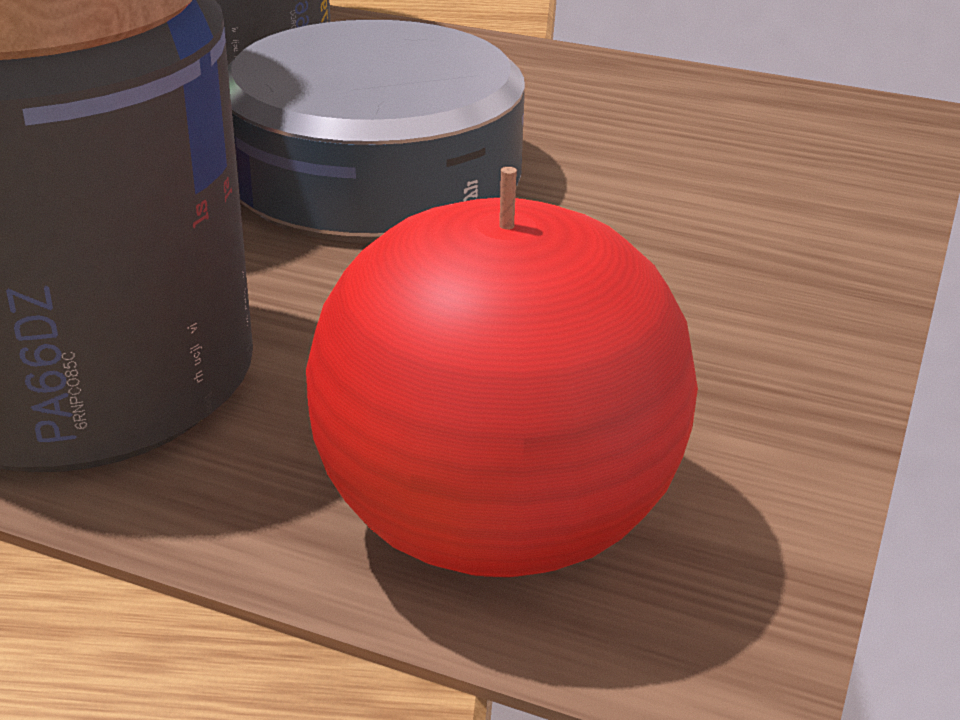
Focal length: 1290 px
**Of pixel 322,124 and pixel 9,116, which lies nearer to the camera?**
Pixel 9,116.

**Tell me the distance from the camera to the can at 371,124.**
326 mm.

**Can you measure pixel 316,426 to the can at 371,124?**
126 mm.

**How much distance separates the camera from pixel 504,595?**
234 mm.

